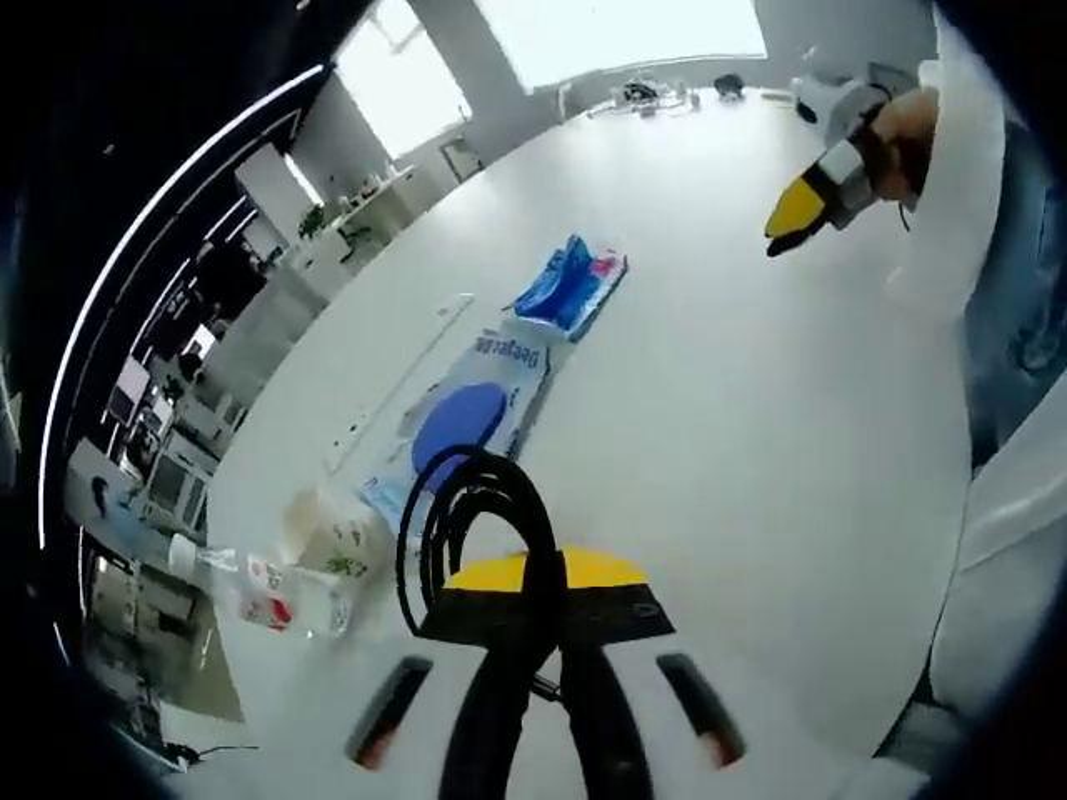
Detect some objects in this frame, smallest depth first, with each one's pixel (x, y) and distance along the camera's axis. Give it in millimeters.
1. white paper cup: [324, 532], 216 mm
2. blue white wipes package: [489, 397], 314 mm
3. blue tissue pack: [576, 282], 366 mm

